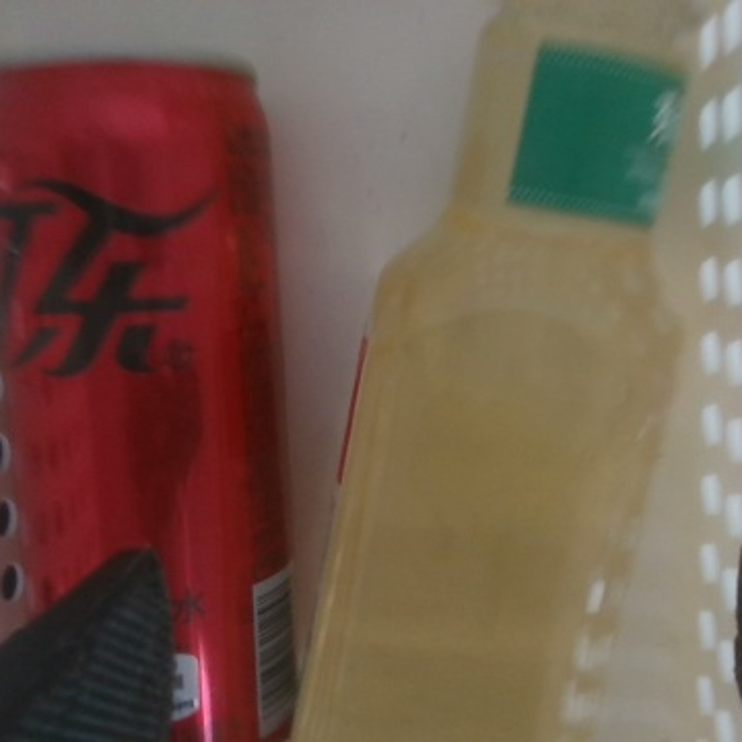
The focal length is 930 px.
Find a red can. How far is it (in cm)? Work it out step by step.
Pixel: (122, 143)
Edge pixels: (11, 410), (278, 394)
Size in pixels = √((278 - 11)² + (410 - 394)²) = 267 px
Actual size ≈ 5.5 cm
Depth = focal length × actual size / size in pixels = 930 × 5.5 / 267 = 19.2 cm
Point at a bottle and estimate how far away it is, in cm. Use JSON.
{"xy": [551, 353], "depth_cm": 20.8}
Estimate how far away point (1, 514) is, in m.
0.21
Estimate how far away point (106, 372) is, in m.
0.18
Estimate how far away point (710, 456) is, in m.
0.22
